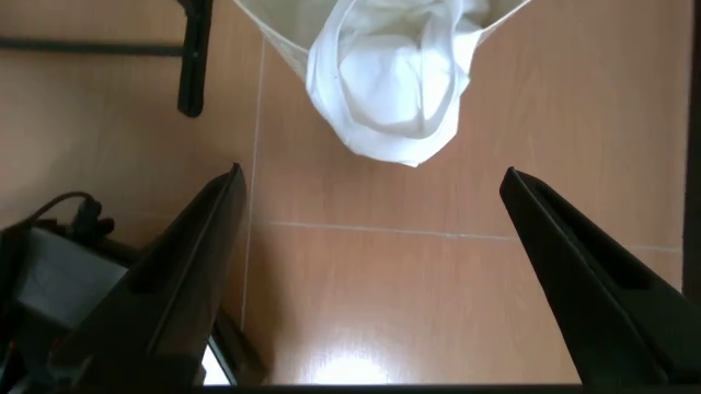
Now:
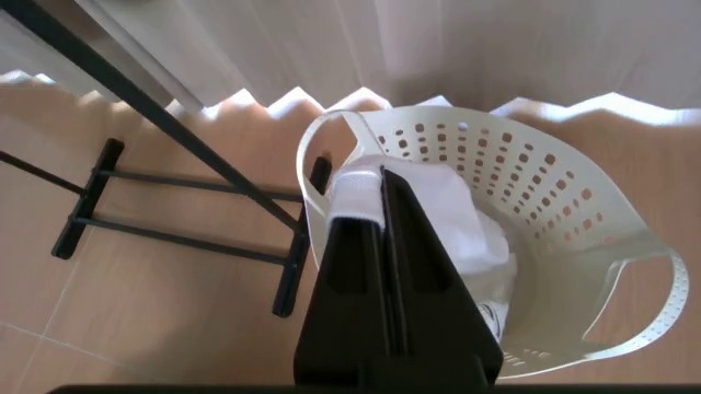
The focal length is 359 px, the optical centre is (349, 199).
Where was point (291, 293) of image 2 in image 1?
[197, 86]
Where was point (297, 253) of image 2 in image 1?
[195, 39]
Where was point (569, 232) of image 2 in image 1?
out of view
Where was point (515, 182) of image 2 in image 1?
out of view
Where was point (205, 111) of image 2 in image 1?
out of view
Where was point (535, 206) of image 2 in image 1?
out of view
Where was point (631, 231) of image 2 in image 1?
out of view
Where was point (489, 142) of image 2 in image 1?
out of view
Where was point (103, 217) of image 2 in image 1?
out of view
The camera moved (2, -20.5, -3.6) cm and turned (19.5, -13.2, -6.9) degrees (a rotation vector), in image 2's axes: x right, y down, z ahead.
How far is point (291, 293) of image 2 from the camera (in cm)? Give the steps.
Match in image 1: (197, 86)
Lens distortion: small
Without the rotation = (197, 86) rotated by (-19.5, 13.2, 6.9) degrees = (299, 204)
Disparity in y = 204 − 293 = -89 px
Pixels from centre = 204 − 199 = 5 px
Depth = (focal length × move down − pixels from centre × move ahead) / disparity = (359 × (-20.5) − 5 × (-3.6)) / (-89) = (-7359.5 − (-18)) / (-89) = -7341.5 / (-89) = 82.5 cm
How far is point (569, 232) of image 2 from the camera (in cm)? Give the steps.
Match in image 1: out of view, so can't triangulate
Depth ≈ 55.3 cm
